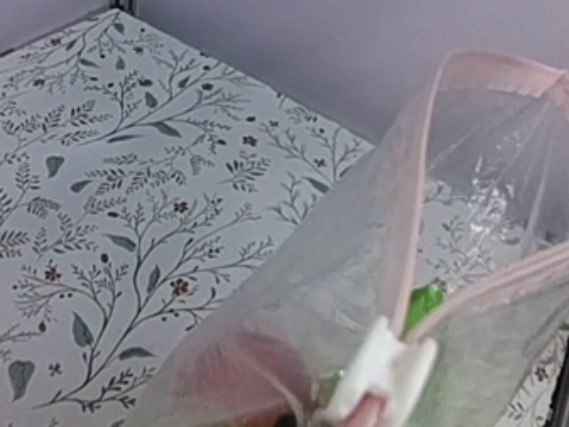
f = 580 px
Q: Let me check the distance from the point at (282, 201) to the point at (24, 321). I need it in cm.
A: From the point at (282, 201) to the point at (24, 321) it is 26.9 centimetres.
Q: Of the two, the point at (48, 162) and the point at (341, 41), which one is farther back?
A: Looking at the point at (48, 162) and the point at (341, 41), the one further back is the point at (341, 41).
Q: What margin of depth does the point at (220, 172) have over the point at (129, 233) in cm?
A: The distance from the camera to the point at (220, 172) exceeds that to the point at (129, 233) by 7.7 centimetres.
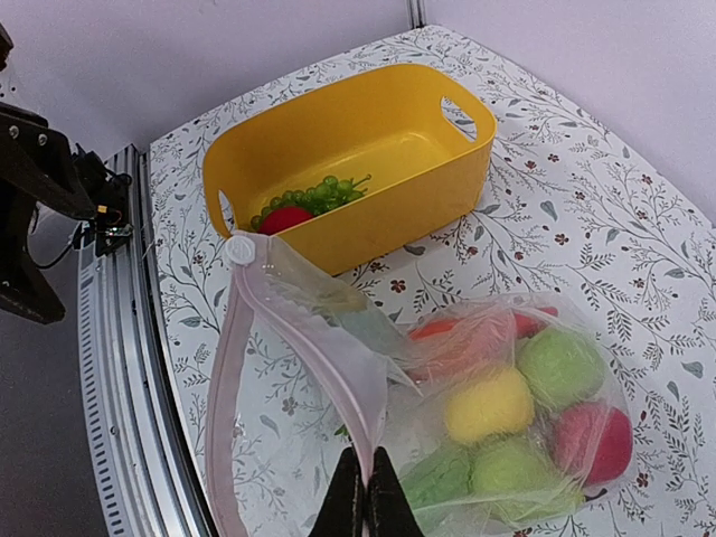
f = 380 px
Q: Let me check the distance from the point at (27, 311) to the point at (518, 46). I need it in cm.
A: From the point at (27, 311) to the point at (518, 46) it is 77.0 centimetres.
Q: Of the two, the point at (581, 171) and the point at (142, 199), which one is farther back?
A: Looking at the point at (581, 171) and the point at (142, 199), the one further back is the point at (142, 199).
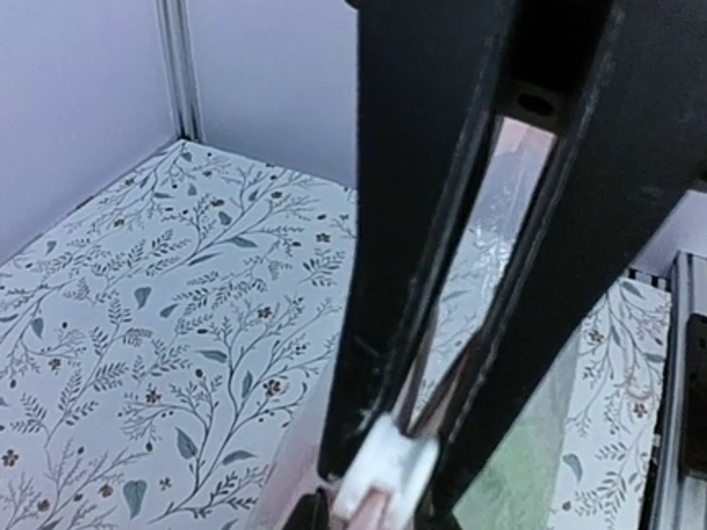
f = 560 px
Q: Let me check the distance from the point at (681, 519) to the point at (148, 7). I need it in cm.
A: From the point at (681, 519) to the point at (148, 7) it is 85.2 centimetres.
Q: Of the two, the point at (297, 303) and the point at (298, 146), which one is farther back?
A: Looking at the point at (297, 303) and the point at (298, 146), the one further back is the point at (298, 146).
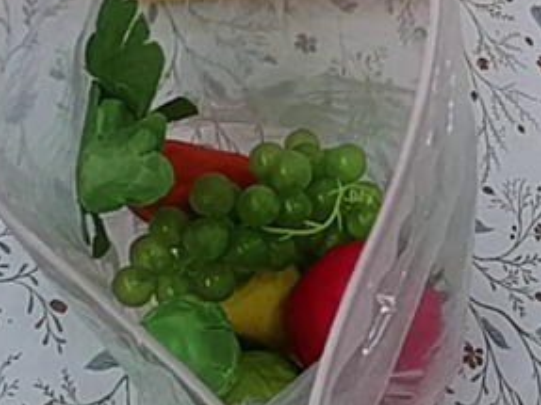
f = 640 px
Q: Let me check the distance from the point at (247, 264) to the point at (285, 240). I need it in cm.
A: From the point at (247, 264) to the point at (285, 240) it is 2.0 centimetres.
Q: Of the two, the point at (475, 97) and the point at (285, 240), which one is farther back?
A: Looking at the point at (475, 97) and the point at (285, 240), the one further back is the point at (475, 97).
